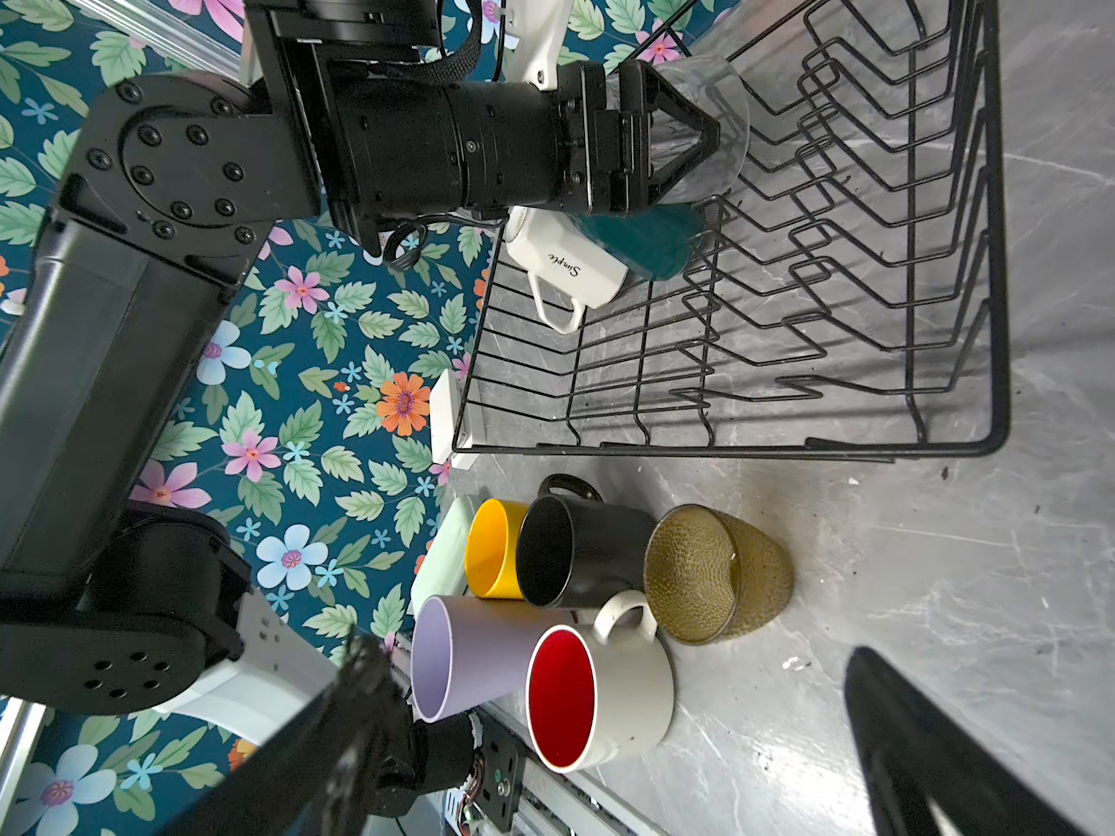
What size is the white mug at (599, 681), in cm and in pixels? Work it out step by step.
Physical size ≈ 11.0 cm
Edges: (527, 701), (669, 662)
Size in the image = √((669 - 527)² + (701 - 662)²) = 147 px
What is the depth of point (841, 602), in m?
0.28
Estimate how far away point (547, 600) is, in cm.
35.9
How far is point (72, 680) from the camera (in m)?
0.23
